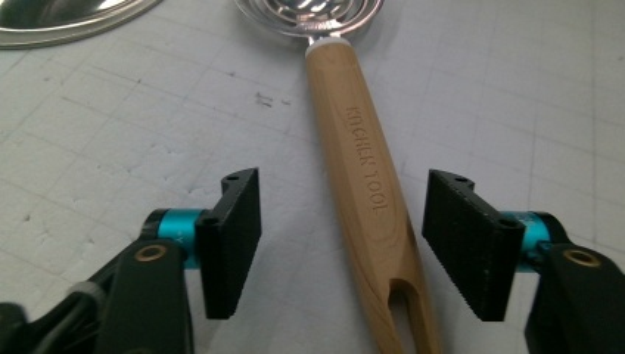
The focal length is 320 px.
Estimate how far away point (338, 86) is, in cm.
11.8
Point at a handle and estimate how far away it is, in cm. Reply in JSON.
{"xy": [378, 233], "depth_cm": 9.7}
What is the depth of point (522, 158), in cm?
13.0
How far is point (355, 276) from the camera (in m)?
0.10
